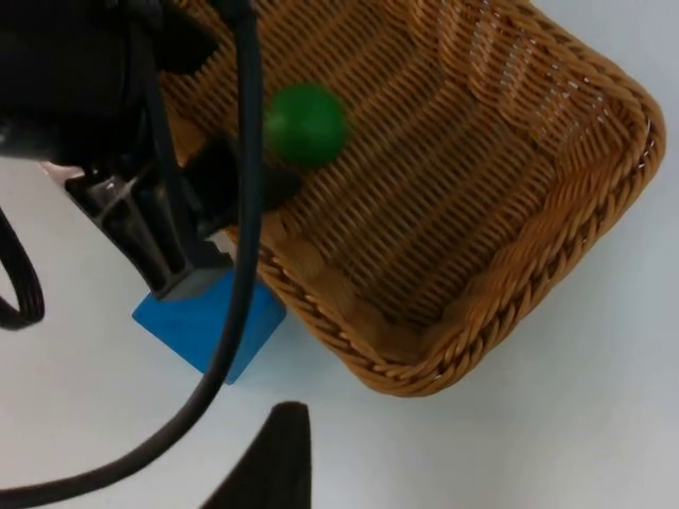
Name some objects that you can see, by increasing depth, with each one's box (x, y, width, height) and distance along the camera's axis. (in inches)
- blue cube: [133, 270, 152, 115]; 12.0 in
- green ball: [264, 83, 85, 85]; 12.9 in
- brown wicker basket: [163, 0, 502, 396]; 14.1 in

